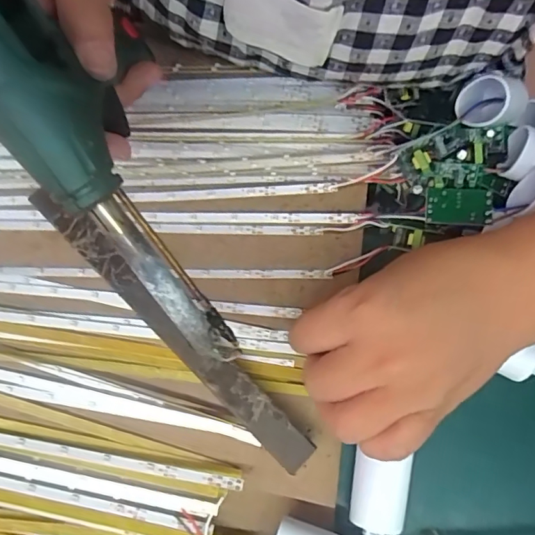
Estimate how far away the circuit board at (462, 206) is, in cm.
27.3
